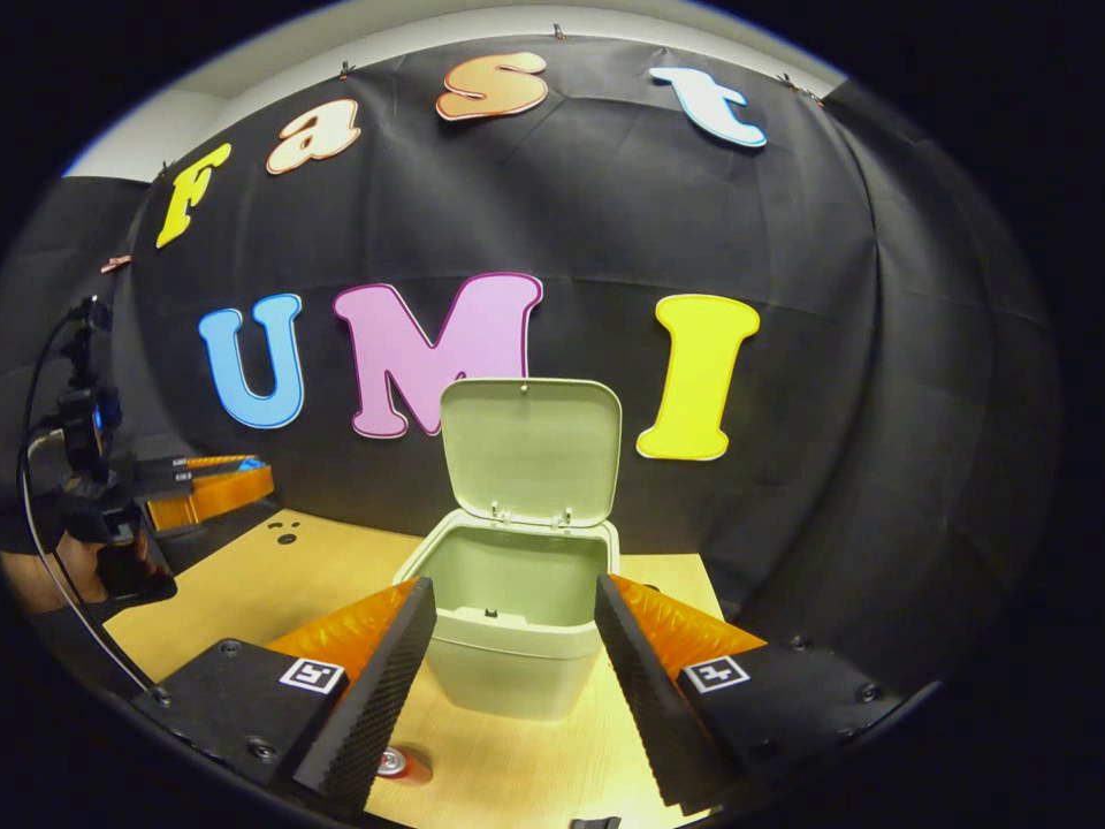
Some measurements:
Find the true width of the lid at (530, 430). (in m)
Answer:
0.186 m
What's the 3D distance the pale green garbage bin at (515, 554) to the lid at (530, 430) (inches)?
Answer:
7.9 in
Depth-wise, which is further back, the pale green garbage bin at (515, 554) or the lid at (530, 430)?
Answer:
The pale green garbage bin
